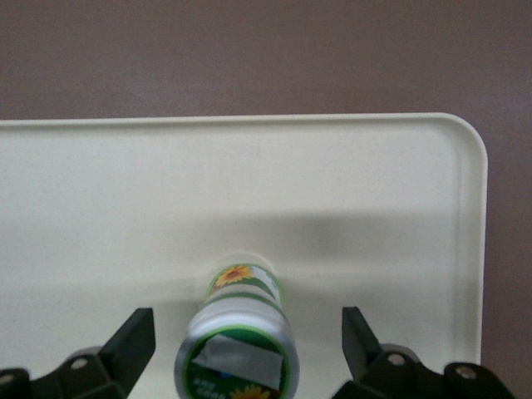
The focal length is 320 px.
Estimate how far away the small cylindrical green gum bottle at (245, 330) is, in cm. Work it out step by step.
True span ≈ 4.5 cm
Opposite edges: (187, 330), (291, 330)
Apparent span = 291 - 187 = 104 px
Depth = focal length * true span / apparent span = 320 * 4.5 / 104 = 13.8 cm
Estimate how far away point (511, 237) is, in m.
0.23
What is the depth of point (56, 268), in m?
0.21
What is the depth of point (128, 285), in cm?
21.7
